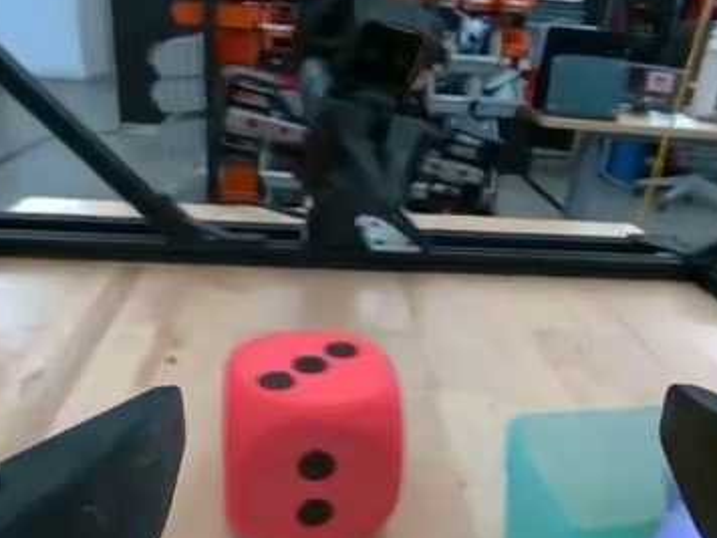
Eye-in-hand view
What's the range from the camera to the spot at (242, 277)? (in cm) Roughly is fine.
59
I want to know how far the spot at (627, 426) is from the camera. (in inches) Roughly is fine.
13
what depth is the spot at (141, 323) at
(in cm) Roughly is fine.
50
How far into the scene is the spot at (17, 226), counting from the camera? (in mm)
633
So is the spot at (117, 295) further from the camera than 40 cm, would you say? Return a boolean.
true
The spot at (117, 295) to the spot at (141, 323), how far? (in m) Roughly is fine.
0.06
